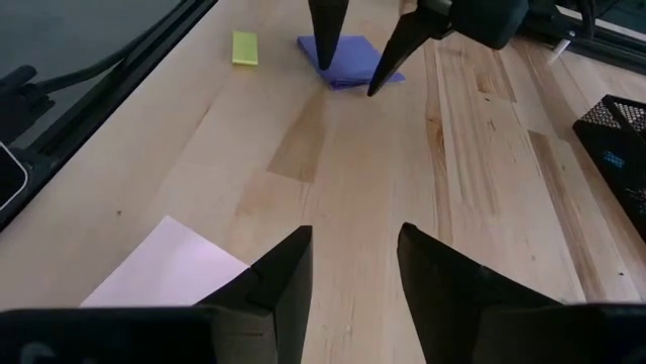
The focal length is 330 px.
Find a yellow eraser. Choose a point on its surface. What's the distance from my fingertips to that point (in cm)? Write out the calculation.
Where the fingertips would meet: at (361, 238), depth ≈ 10.9 cm
Yellow eraser: at (243, 46), depth ≈ 27.9 cm
Forward = object depth - fingertip depth = 27.9 - 10.9 = 17.0 cm
Right of the fingertips ≈ -8.4 cm
Down from the fingertips ≈ -13.5 cm
Distance = √(forward² + right² + down²) = √(17.0² + (-8.4)² + (-13.5)²) = 23.3 cm
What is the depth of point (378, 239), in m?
0.197
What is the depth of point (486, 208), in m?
0.232
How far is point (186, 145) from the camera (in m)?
0.208
